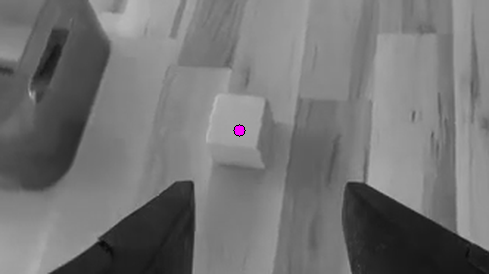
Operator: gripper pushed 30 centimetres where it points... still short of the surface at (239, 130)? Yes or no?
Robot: No
